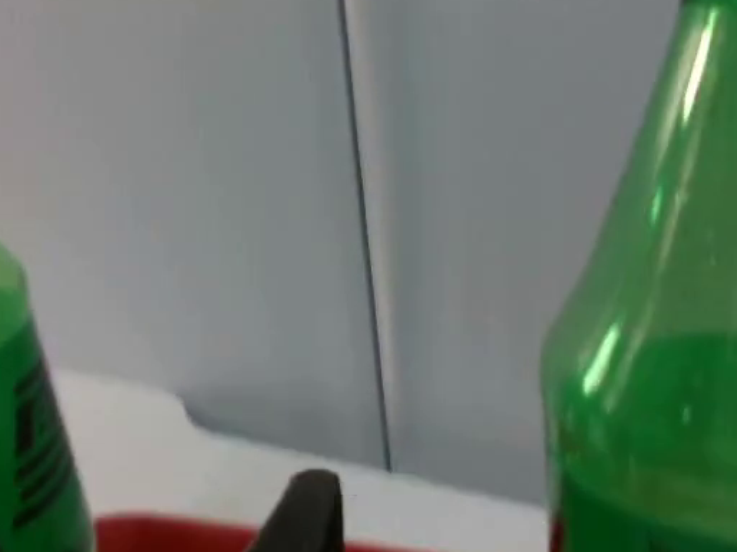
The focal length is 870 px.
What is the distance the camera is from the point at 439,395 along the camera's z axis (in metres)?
0.391

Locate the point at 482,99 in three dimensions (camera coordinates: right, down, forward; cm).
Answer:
(4.2, -6.5, 32.4)

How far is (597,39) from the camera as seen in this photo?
0.296 metres

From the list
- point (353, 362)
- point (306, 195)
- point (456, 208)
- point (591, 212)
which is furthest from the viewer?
point (353, 362)

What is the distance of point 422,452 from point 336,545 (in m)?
0.318

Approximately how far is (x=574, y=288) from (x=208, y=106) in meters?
0.179

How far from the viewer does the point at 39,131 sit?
0.447 m

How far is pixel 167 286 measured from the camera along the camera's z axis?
1.472 ft

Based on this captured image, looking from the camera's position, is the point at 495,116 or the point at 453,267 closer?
the point at 495,116

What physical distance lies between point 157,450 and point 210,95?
182 millimetres

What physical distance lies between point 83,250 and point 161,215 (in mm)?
65

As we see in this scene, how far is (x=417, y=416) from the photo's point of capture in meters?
0.402

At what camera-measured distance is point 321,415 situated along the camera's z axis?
0.431 metres

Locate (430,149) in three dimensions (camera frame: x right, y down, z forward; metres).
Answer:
(0.024, -0.050, 0.343)

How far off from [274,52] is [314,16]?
0.026m

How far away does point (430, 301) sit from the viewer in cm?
37.3

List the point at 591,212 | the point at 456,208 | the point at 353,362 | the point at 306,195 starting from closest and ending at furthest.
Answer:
1. the point at 591,212
2. the point at 456,208
3. the point at 306,195
4. the point at 353,362

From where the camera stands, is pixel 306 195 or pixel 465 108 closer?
pixel 465 108

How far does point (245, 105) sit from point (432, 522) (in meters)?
0.195

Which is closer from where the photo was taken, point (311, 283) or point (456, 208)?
point (456, 208)

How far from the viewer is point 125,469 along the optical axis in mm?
432

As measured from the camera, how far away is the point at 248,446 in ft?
1.454

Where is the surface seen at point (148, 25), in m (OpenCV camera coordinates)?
(-0.096, -0.110, 0.387)
